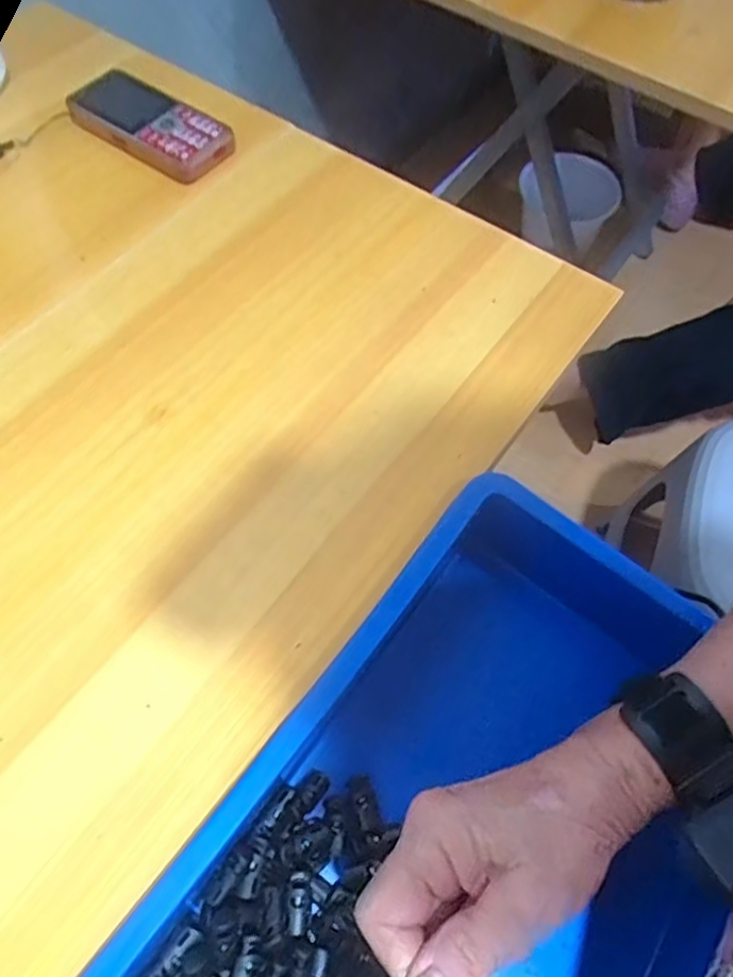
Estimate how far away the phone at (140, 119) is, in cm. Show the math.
Opposite edges: (82, 86), (220, 163)
Actual span across the line of sight ≈ 12.2 cm
Span in the image = √((220 - 82)² + (163 - 86)²) = 158 px
Focal length ≈ 670 px
Depth = focal length × actual span / span in the image = 670 × 12.2 / 158 = 51.7 cm
